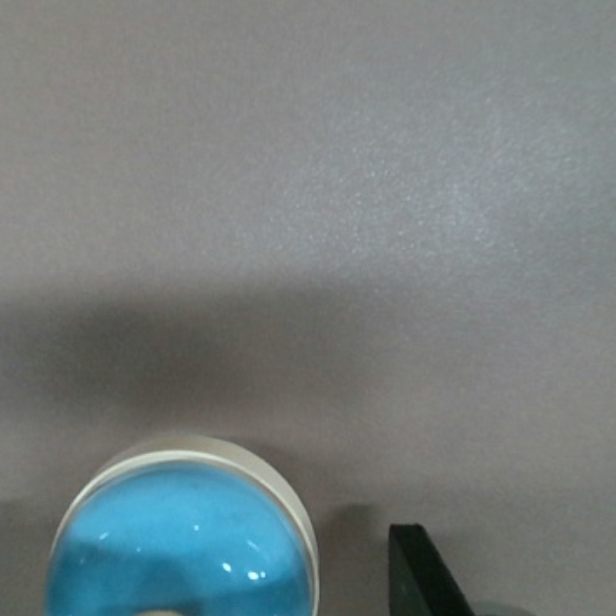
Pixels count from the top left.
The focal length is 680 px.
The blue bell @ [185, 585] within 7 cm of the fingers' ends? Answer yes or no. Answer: yes
